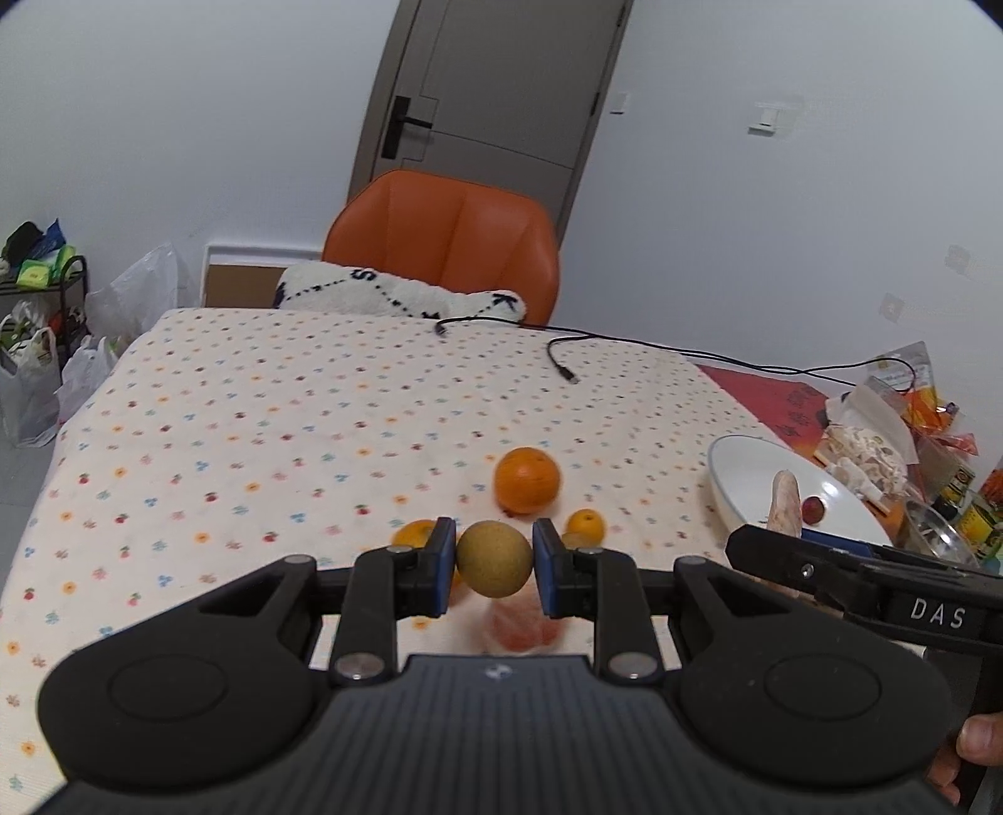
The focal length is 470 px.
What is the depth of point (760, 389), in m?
0.708
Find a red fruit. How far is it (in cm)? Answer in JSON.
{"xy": [813, 510], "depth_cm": 34.6}
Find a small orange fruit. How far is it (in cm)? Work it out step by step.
Position in the image: (527, 476)
Opposite edges: (493, 481), (560, 481)
Size in the image = 560 - 493 = 67 px
Real size ≈ 4.1 cm
Distance from the camera = focal length · real size / size in the image = 470 · 4.1 / 67 = 28.8 cm
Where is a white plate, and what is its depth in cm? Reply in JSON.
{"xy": [743, 465], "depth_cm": 38.3}
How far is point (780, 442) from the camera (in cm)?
50.5
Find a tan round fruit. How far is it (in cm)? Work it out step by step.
Position in the image: (493, 553)
Opposite edges: (467, 584), (519, 532)
Size in the image = √((519 - 467)² + (584 - 532)²) = 74 px
Real size ≈ 2.3 cm
Distance from the camera = focal length · real size / size in the image = 470 · 2.3 / 74 = 14.6 cm
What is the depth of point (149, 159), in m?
1.073
